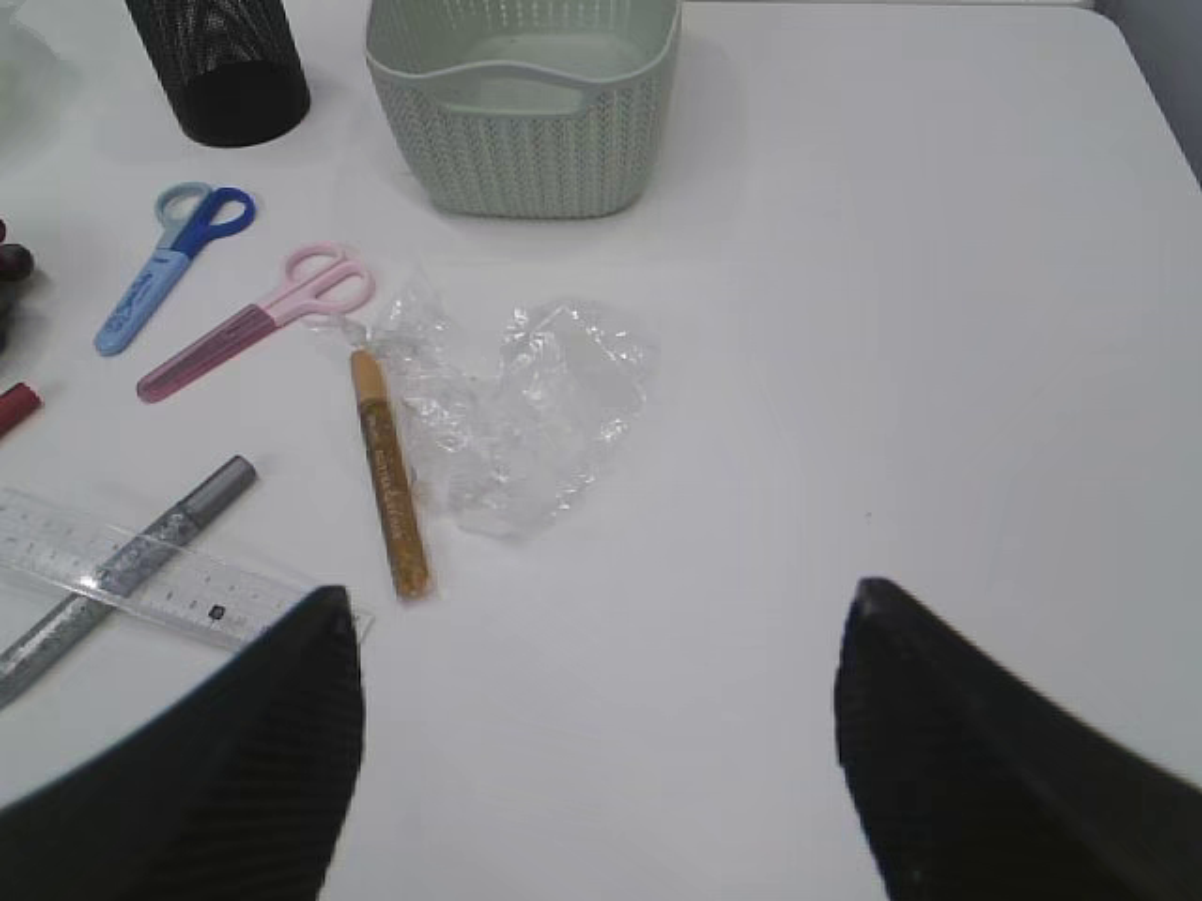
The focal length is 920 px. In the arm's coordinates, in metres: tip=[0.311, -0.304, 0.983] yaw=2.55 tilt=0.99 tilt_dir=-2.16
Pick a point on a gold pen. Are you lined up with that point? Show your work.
Gold pen: pixel (395, 498)
Where the gripper would land if lowered vertically: (595, 850)
Offset right in the picture ≈ -0.081 m
Offset up in the picture ≈ 0.133 m
Picture right, in the arm's axes = (cos(yaw), sin(yaw)) = (cos(2.55), sin(2.55)) = (-0.830, 0.558)
Picture up, in the arm's axes = (-sin(yaw), cos(yaw)) = (-0.558, -0.830)
Move = offset right × picture right + offset up × picture up = -0.081 × (-0.830, 0.558) + 0.133 × (-0.558, -0.830) = (-0.007, -0.156) m
Target = tip + move = (0.311, -0.304) + (-0.007, -0.156) = (0.304, -0.460) m
Length of the move = √((-0.007)² + (-0.156)²) = 0.156 m
Lined up (within 0.02 m)? 0.156 ≥ 0.02, so no
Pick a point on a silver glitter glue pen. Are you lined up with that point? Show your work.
Silver glitter glue pen: pixel (77, 614)
Where the gripper would land if lowered vertically: (595, 850)
Offset right in the picture ≈ -0.196 m
Offset up in the picture ≈ 0.086 m
Picture right, in the arm's axes = (cos(yaw), sin(yaw)) = (cos(2.55), sin(2.55)) = (-0.830, 0.558)
Picture up, in the arm's axes = (-sin(yaw), cos(yaw)) = (-0.558, -0.830)
Move = offset right × picture right + offset up × picture up = -0.196 × (-0.830, 0.558) + 0.086 × (-0.558, -0.830) = (0.115, -0.181) m
Target = tip + move = (0.311, -0.304) + (0.115, -0.181) = (0.426, -0.485) m
Length of the move = √(0.115² + (-0.181)²) = 0.214 m
Lined up (within 0.02 m)? 0.214 ≥ 0.02, so no
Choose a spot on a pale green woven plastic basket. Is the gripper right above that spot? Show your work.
Pale green woven plastic basket: pixel (523, 104)
Where the gripper would land if lowered vertically: (595, 850)
Offset right in the picture ≈ -0.029 m
Offset up in the picture ≈ 0.310 m
Picture right, in the arm's axes = (cos(yaw), sin(yaw)) = (cos(2.55), sin(2.55)) = (-0.830, 0.558)
Picture up, in the arm's axes = (-sin(yaw), cos(yaw)) = (-0.558, -0.830)
Move = offset right × picture right + offset up × picture up = -0.029 × (-0.830, 0.558) + 0.310 × (-0.558, -0.830) = (-0.149, -0.273) m
Target = tip + move = (0.311, -0.304) + (-0.149, -0.273) = (0.162, -0.577) m
Length of the move = √((-0.149)² + (-0.273)²) = 0.311 m
Lined up (within 0.02 m)? 0.311 ≥ 0.02, so no
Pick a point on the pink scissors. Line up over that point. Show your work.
Pink scissors: pixel (297, 299)
Where the gripper would land if lowered vertically: (595, 850)
Offset right in the picture ≈ -0.144 m
Offset up in the picture ≈ 0.256 m
Picture right, in the arm's axes = (cos(yaw), sin(yaw)) = (cos(2.55), sin(2.55)) = (-0.830, 0.558)
Picture up, in the arm's axes = (-sin(yaw), cos(yaw)) = (-0.558, -0.830)
Move = offset right × picture right + offset up × picture up = -0.144 × (-0.830, 0.558) + 0.256 × (-0.558, -0.830) = (-0.023, -0.293) m
Target = tip + move = (0.311, -0.304) + (-0.023, -0.293) = (0.288, -0.597) m
Length of the move = √((-0.023)² + (-0.293)²) = 0.294 m
Already lined up (within 0.02 m)? 0.294 ≥ 0.02, so no
